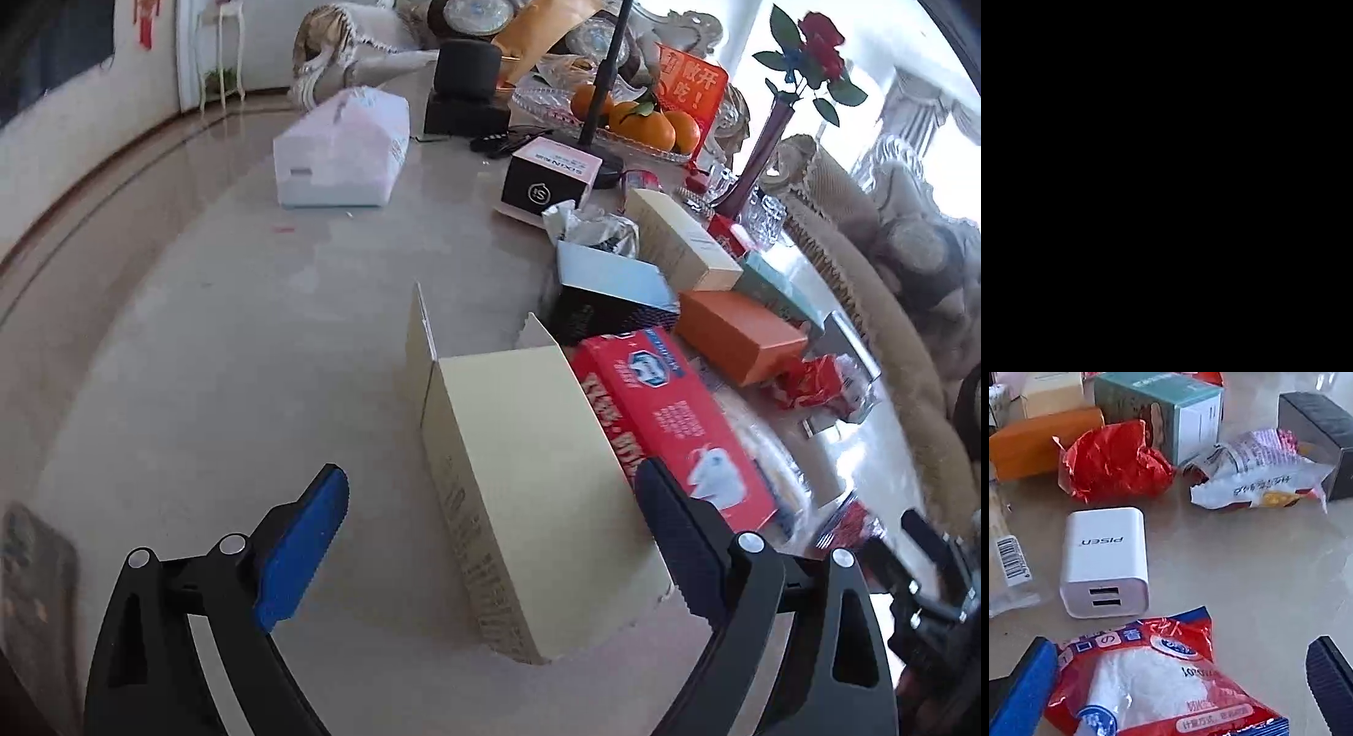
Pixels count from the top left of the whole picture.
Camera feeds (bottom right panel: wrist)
Prompt: The white charger at (1104, 561) width, in millimeters? Number only.
Response: 35

Prompt: How far are the red-and-blue plastic packet at (1166, 704) and the white charger at (1104, 561) from each other, in millimeters? Number only.
Response: 69

Prompt: Which has the larger depth value, the red-and-blue plastic packet at (1166, 704) or the red foil wrapper at (1116, 464)?
Response: red foil wrapper

